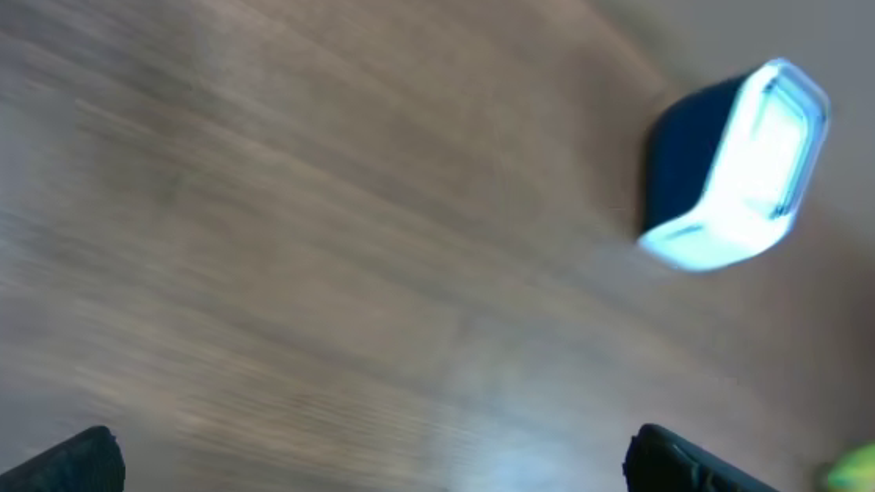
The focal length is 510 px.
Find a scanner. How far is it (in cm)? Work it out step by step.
Location: (737, 166)
Edge pixels: (687, 270), (764, 64)
Span in the image = sqrt((764 - 687)**2 + (270 - 64)**2) = 220 px
Physical span ~ 15.2 cm
Distance = focal length * physical span / span in the image = 510 * 15.2 / 220 = 35.2 cm
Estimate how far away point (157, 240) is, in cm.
21.8
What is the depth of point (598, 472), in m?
0.322
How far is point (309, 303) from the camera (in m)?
0.247
